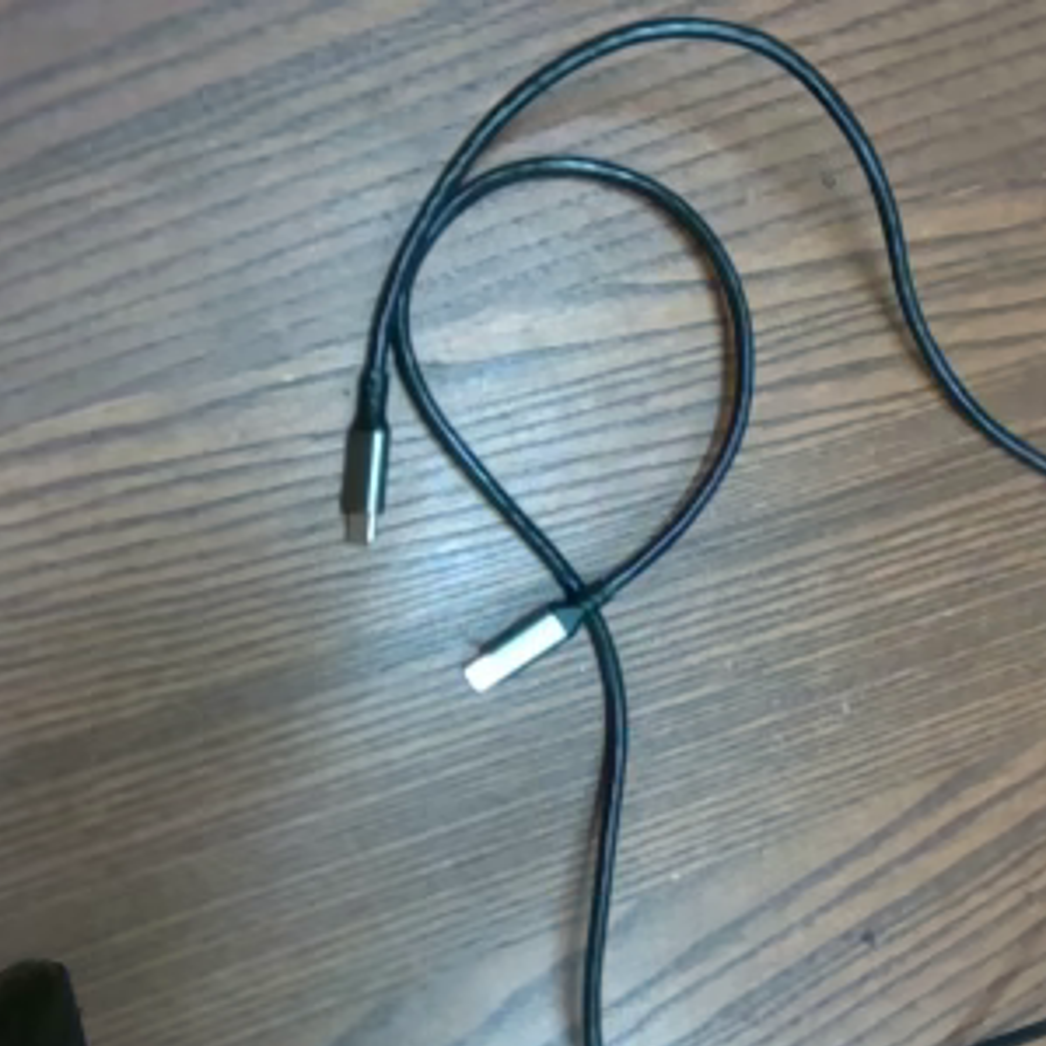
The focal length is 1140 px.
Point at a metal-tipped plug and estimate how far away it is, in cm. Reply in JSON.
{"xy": [529, 641], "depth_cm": 29.8}
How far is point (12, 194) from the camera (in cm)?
26.6
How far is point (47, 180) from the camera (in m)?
0.268
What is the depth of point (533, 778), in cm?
30.6
